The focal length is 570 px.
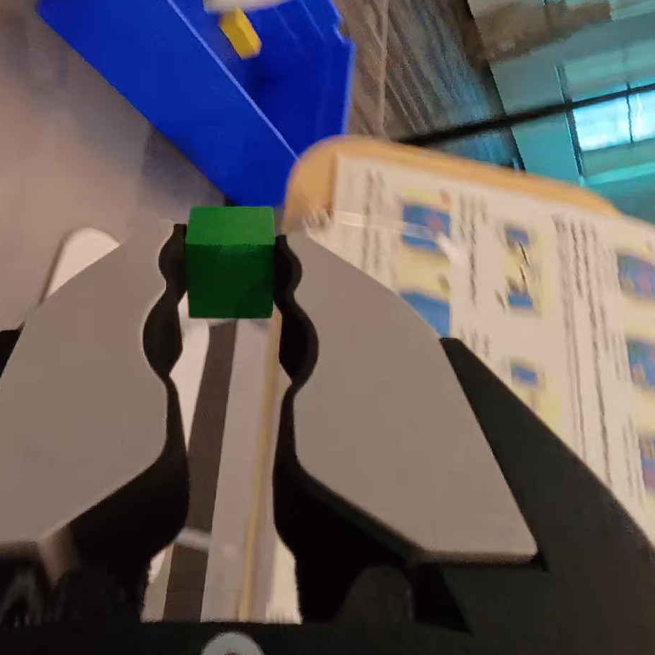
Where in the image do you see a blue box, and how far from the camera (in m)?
(184, 65), 0.368 m

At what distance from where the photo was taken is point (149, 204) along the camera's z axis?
43.8cm

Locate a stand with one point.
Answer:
[584, 436]

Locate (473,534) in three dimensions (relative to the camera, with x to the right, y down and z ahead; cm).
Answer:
(1.5, 2.3, 7.2)

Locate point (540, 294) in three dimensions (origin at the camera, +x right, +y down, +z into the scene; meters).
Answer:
(0.120, -0.023, 0.363)

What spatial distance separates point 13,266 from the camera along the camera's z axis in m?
0.32

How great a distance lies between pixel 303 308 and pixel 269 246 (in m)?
0.03

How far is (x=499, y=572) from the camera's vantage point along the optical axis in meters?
0.07

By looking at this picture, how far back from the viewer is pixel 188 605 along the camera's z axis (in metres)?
0.46

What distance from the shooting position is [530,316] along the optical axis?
0.36 m

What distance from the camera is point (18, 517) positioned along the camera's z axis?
0.209 ft

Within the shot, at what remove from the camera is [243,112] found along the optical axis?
0.41m

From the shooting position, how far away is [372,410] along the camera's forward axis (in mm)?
85

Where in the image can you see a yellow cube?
(241, 31)

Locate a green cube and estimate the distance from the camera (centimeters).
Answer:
(229, 273), 12.5 centimeters
